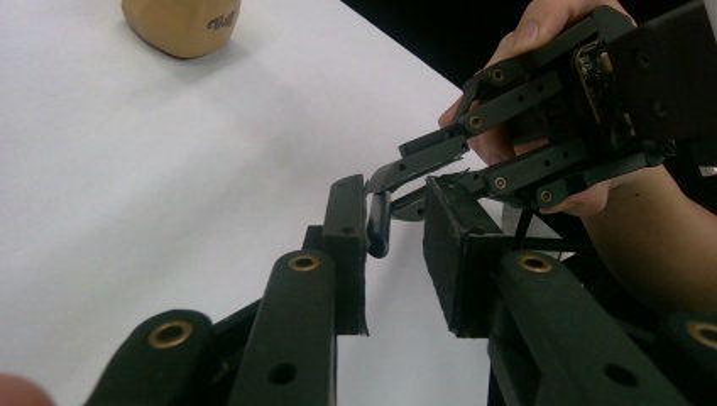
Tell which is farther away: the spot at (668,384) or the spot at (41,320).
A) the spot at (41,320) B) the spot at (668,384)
A) the spot at (41,320)
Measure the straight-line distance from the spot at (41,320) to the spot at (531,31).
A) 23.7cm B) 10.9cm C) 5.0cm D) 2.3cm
A) 23.7cm
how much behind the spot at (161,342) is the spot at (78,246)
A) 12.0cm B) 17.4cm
A) 12.0cm
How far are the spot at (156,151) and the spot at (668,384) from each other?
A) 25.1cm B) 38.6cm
A) 25.1cm
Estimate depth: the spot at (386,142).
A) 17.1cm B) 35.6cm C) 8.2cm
B) 35.6cm
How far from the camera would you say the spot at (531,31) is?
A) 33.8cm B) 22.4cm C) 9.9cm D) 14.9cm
D) 14.9cm
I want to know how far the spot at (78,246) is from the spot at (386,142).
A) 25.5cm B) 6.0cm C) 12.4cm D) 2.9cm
A) 25.5cm
